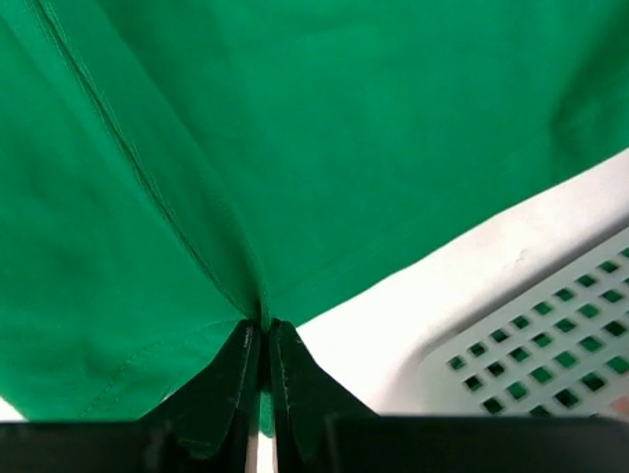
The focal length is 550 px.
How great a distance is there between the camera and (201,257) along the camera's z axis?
172 mm

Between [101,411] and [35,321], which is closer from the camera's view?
[35,321]

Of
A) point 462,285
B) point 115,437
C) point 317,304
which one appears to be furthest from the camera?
point 462,285

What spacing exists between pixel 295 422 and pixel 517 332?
0.556 feet

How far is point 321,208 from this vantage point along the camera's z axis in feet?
0.613

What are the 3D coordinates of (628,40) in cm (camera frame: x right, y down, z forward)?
(10.4, -6.5, 19.2)

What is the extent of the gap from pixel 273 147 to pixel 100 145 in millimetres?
52

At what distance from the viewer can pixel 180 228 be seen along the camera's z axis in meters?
0.165

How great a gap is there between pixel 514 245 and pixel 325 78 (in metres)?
0.119

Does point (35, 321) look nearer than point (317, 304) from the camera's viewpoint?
Yes

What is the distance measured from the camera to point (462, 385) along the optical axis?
21.8cm

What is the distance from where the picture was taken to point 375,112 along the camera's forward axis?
17.6 cm

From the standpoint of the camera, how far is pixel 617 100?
20.0 cm

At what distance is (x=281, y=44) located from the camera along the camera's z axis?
0.155m

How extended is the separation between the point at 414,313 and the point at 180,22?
0.151m

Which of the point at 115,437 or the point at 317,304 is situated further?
the point at 317,304

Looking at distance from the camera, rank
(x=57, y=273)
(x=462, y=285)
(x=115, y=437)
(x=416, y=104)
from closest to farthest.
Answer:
(x=115, y=437) < (x=57, y=273) < (x=416, y=104) < (x=462, y=285)

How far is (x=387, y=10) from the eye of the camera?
16.0 cm

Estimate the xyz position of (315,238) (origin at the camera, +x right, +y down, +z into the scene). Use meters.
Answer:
(0.000, 0.001, 0.193)

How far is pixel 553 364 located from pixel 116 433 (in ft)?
0.651

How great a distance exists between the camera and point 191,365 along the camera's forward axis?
0.194m

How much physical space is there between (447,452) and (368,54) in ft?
0.489

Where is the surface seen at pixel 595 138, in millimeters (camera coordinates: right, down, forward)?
(101, -35, 207)
